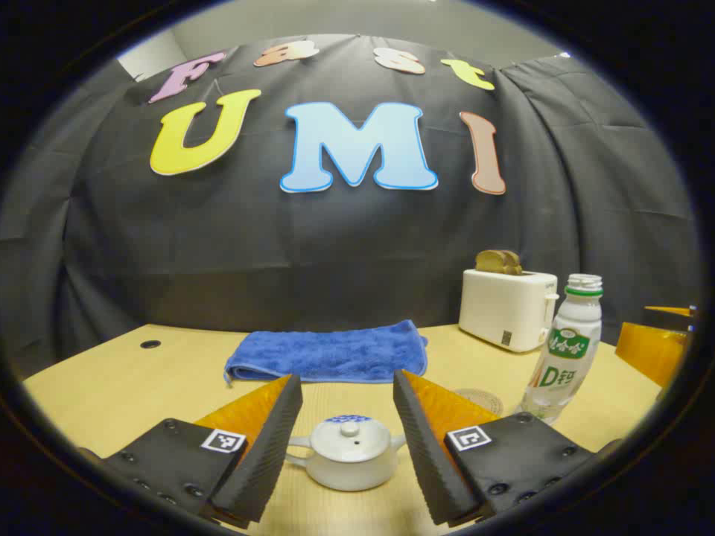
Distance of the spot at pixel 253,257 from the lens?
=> Approximately 55.0 centimeters.
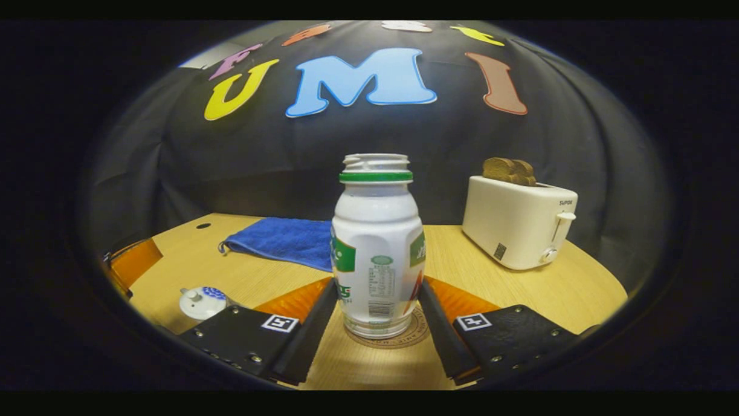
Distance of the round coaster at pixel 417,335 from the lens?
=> Approximately 12.7 centimeters.
